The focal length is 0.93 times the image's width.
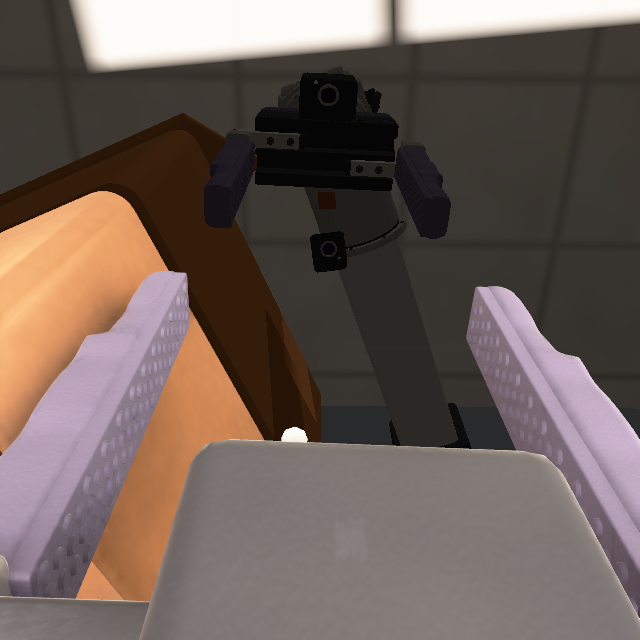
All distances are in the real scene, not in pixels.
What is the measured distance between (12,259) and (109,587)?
199 mm

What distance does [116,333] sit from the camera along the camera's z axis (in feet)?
0.424

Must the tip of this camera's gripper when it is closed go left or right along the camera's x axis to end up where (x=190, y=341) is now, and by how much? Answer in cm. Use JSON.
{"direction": "left", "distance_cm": 4.7}

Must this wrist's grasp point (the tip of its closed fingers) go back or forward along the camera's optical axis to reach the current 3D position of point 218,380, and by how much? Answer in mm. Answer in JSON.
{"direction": "forward", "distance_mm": 45}

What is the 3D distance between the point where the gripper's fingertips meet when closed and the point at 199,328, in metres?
0.065

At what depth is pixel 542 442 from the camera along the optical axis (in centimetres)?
11.5

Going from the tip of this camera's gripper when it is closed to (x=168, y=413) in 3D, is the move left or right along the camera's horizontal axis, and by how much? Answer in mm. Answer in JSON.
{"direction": "left", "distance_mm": 46}

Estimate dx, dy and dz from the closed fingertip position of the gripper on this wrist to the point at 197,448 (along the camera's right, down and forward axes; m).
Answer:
(-0.040, 0.042, 0.011)

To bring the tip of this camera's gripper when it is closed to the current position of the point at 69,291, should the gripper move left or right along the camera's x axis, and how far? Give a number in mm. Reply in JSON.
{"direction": "left", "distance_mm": 63}

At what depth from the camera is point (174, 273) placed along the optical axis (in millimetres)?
162

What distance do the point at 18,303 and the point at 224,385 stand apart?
101 millimetres

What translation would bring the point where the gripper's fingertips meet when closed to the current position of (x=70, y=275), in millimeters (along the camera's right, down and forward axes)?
(-64, -7, -23)

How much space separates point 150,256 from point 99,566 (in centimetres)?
10.2

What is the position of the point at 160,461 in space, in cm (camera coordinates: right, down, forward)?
(-4.2, 3.7, 15.6)

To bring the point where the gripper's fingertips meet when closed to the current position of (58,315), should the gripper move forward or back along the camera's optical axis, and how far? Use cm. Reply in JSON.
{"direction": "back", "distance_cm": 3.3}

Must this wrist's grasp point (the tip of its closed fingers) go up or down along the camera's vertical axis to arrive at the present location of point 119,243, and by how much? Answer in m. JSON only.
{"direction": "up", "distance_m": 0.019}

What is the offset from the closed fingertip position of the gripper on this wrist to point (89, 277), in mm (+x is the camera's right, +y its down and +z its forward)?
(-62, -7, -14)

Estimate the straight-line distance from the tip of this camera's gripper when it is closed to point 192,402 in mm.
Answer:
55

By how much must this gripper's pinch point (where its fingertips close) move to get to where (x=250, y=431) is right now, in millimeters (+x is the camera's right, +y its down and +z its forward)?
(-29, 46, 58)

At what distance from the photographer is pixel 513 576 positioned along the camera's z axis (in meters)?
0.039
